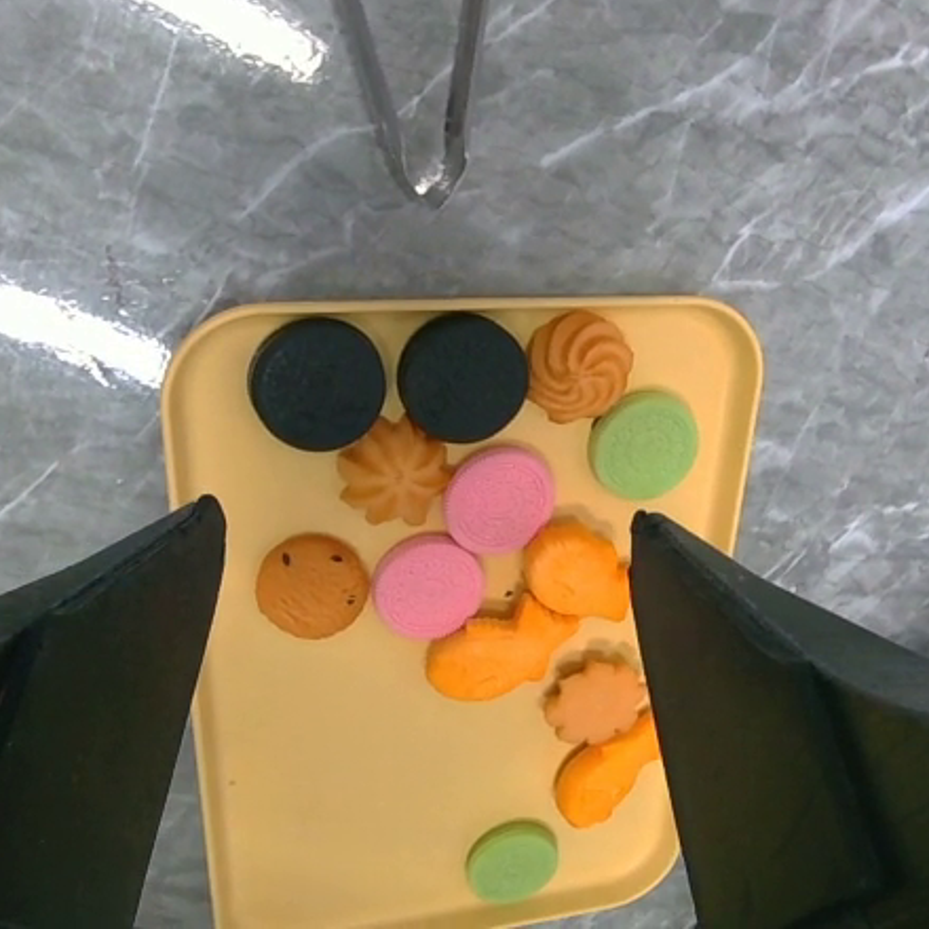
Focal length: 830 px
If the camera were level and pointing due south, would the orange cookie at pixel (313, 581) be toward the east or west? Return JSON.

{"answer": "east"}

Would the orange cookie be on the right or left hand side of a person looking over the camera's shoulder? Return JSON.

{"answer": "left"}

